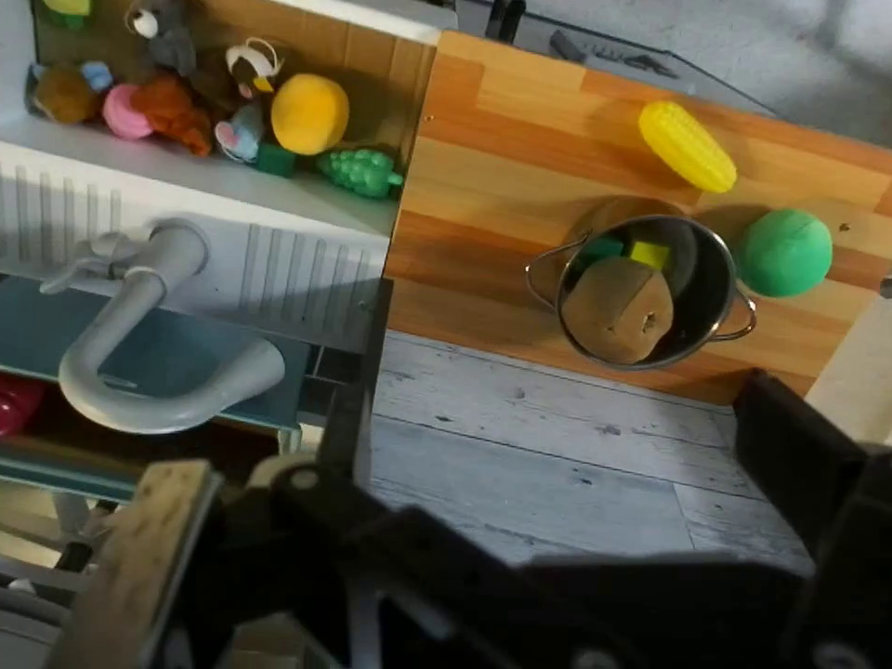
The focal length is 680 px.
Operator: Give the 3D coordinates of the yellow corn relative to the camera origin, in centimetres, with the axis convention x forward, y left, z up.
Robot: 47.7, -16.8, 13.2
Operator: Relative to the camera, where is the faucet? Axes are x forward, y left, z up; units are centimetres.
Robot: 39.1, 15.9, -4.4
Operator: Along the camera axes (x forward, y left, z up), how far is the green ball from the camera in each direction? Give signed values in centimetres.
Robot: 49.9, -24.8, 5.9
